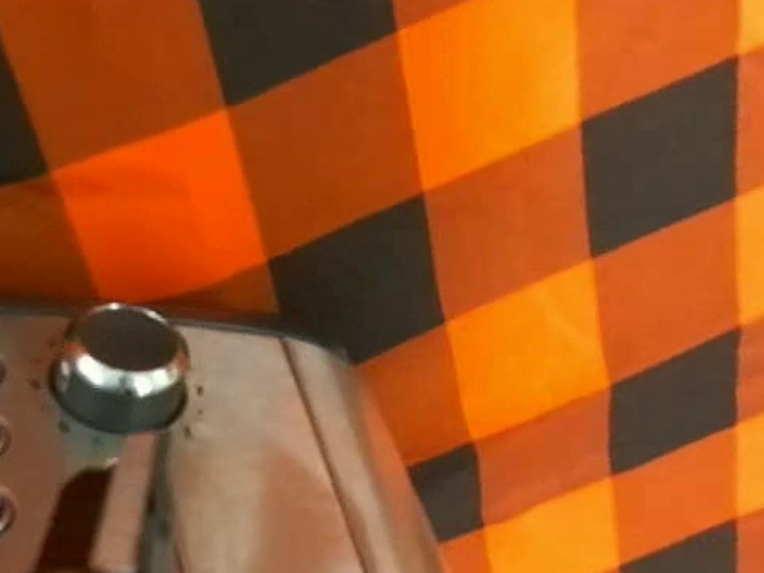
1. What is the depth value of the round knob located at column 122, row 368 (centimetres)? Roughly is fine. Spell it out.
twenty-two centimetres
2. Would a 4 centimetres slot accommodate the round knob located at column 122, row 368 widthwise?
yes
